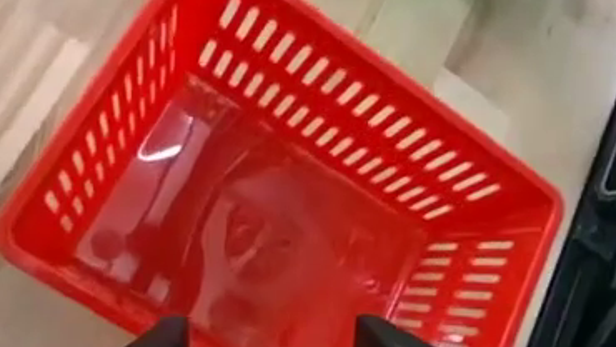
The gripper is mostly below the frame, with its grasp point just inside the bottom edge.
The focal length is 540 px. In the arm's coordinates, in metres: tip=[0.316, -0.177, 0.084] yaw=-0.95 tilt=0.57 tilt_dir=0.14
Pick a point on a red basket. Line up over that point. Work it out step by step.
Red basket: pixel (262, 194)
Going straight down, the gripper lands at: (177, 336)
Error right in the picture ≈ 0.034 m
Error up in the picture ≈ 0.057 m
Picture right, in the arm's axes = (cos(yaw), sin(yaw)) = (cos(-0.95), sin(-0.95)) = (0.582, -0.813)
Picture up, in the arm's axes = (-sin(yaw), cos(yaw)) = (0.813, 0.582)
Move = error right × picture right + error up × picture up = 0.034 × (0.582, -0.813) + 0.057 × (0.813, 0.582) = (0.066, 0.006) m
Goal = tip + move = (0.316, -0.177) + (0.066, 0.006) = (0.382, -0.171) m
Length of the move = √(0.066² + 0.006²) = 0.066 m
Lined up already (within 0.02 m)? 0.066 ≥ 0.02, so no
